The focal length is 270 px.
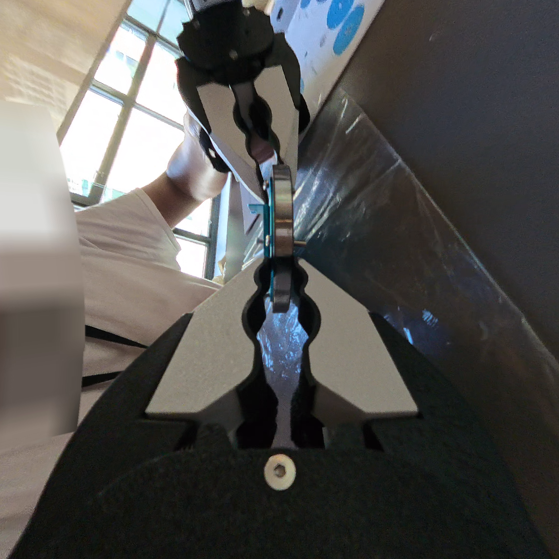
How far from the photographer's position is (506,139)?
0.325ft

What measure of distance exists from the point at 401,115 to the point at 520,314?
4.76 inches

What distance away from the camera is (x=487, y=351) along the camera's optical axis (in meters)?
0.088

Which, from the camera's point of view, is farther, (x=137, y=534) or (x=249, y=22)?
(x=249, y=22)

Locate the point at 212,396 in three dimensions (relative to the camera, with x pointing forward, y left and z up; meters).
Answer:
(0.067, 0.017, -0.029)

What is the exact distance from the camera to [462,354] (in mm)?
94

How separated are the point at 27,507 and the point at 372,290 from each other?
0.344 m

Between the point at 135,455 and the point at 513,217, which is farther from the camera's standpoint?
the point at 513,217

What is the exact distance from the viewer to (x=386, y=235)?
0.451 ft

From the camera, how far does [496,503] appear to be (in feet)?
0.153

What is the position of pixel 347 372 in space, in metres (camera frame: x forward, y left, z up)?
(0.072, -0.019, -0.026)

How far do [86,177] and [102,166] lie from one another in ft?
0.530

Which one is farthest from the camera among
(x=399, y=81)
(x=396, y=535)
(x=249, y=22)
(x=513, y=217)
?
(x=249, y=22)

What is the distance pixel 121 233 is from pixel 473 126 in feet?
1.401

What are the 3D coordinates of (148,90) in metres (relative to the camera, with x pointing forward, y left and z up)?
(2.757, 1.299, 1.882)

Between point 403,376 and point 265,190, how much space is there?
15.6 cm

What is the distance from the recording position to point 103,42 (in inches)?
95.25

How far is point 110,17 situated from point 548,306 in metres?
3.749

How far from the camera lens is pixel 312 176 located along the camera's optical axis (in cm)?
21.8

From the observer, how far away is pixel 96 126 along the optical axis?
2.346m

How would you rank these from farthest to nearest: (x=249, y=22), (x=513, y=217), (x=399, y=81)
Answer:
(x=249, y=22)
(x=399, y=81)
(x=513, y=217)

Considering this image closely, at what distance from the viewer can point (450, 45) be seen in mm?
130

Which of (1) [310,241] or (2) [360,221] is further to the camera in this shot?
(1) [310,241]
